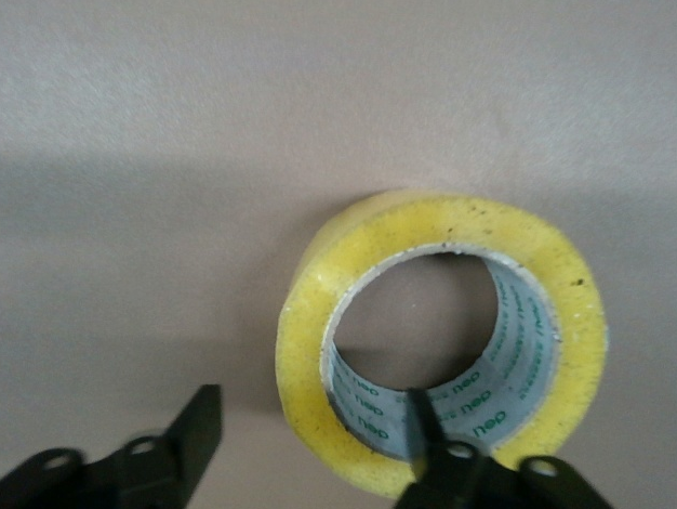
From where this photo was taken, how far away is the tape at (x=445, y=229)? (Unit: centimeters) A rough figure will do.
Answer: around 13 centimeters
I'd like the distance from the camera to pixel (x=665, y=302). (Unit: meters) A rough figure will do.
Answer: around 0.18 meters
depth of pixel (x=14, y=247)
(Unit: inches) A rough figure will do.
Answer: around 7 inches
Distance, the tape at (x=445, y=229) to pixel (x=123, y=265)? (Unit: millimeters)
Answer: around 129 millimeters
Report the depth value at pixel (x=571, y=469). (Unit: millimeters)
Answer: around 102 millimeters
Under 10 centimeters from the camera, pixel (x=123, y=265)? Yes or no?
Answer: no
